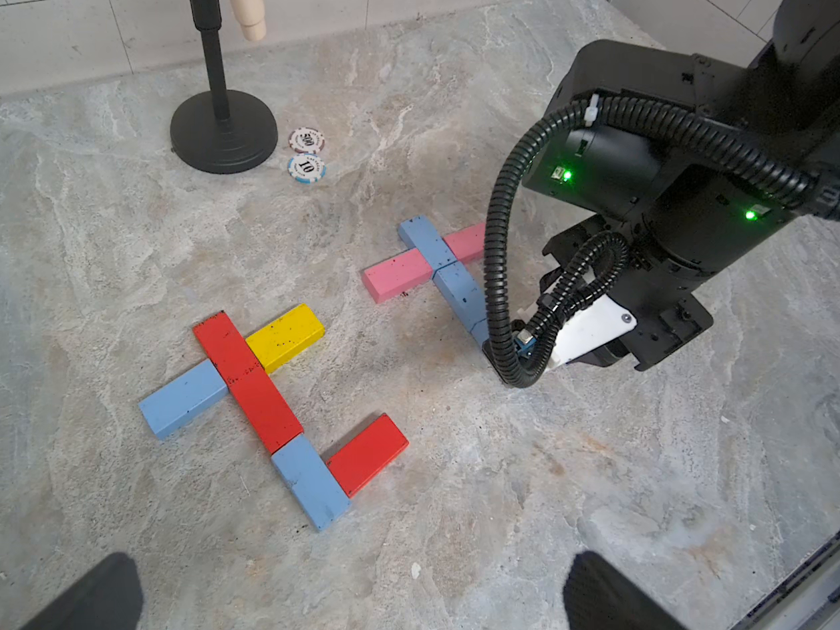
Operator: Should the hand be moved left or right to match up with the pink crossbar block located at x=395, y=274?
Robot: right
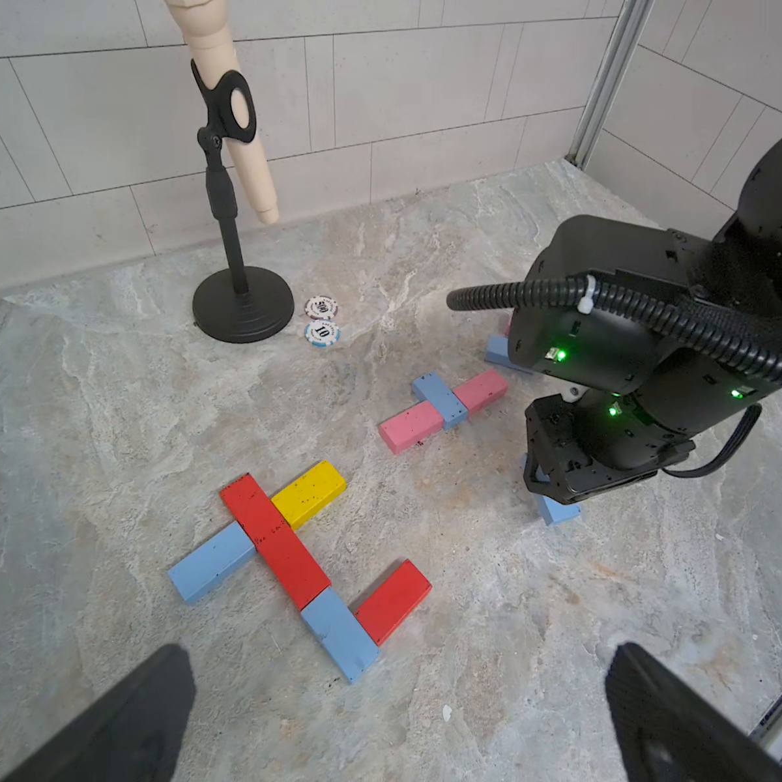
Operator: Should the hand be moved left or right to match up with the pink-and-blue cross?
Robot: right
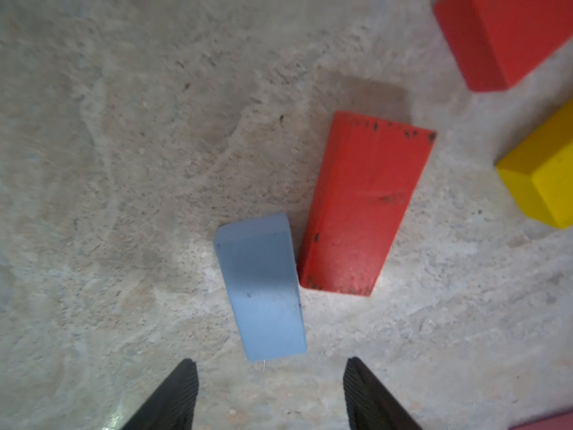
Operator: Should the hand be moved left or right to match up with the red block located at x=360, y=203?
Robot: right
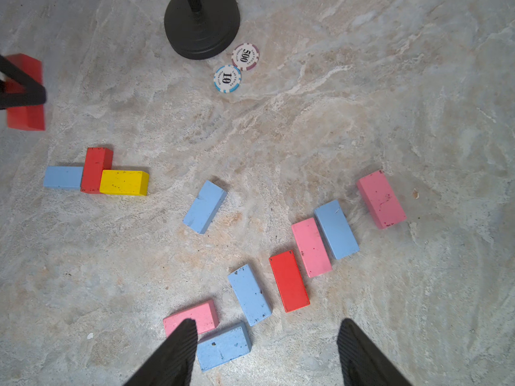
Operator: Should the hand be moved left or right to match up with the light blue block located at x=63, y=177?
Robot: left
